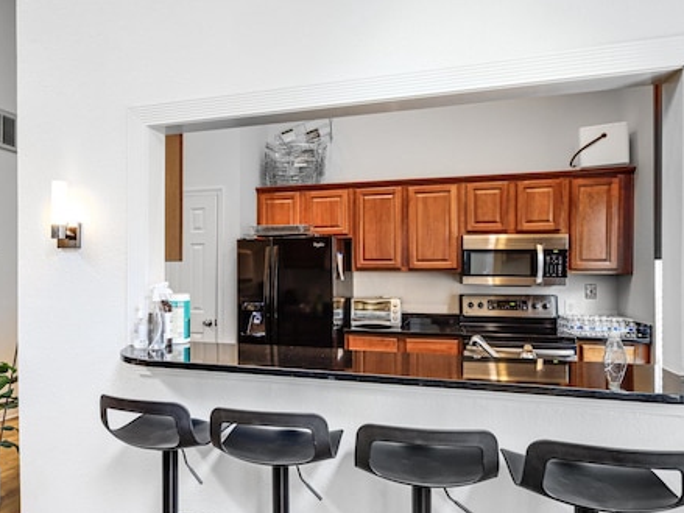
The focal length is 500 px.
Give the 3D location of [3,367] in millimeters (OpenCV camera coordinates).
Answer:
(-1883, 616, 2557)

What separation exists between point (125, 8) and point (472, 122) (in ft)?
10.9

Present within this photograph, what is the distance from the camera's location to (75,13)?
213 centimetres

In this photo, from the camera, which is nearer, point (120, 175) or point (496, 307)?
point (120, 175)

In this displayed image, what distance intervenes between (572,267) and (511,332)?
2.27 feet

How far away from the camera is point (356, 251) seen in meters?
4.44

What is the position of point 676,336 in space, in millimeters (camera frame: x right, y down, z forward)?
(1042, 254, 1672)

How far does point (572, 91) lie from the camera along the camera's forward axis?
182 centimetres

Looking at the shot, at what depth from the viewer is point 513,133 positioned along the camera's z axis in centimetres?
462

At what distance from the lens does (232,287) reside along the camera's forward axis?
4.45 m

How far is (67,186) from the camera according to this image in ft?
6.78

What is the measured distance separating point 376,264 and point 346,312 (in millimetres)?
497

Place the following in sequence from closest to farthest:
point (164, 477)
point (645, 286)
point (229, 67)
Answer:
point (164, 477)
point (229, 67)
point (645, 286)

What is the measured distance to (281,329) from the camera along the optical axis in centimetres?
399

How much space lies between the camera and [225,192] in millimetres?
4501

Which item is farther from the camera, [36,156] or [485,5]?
[36,156]

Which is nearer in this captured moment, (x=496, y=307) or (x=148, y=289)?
(x=148, y=289)

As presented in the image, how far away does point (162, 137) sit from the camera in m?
2.12

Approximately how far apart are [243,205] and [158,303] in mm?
2649

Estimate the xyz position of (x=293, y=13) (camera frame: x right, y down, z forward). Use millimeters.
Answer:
(-192, -922, 1929)

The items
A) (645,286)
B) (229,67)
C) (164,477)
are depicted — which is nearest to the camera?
(164,477)

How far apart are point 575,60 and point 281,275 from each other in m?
2.74

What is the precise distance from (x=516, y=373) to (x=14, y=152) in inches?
180
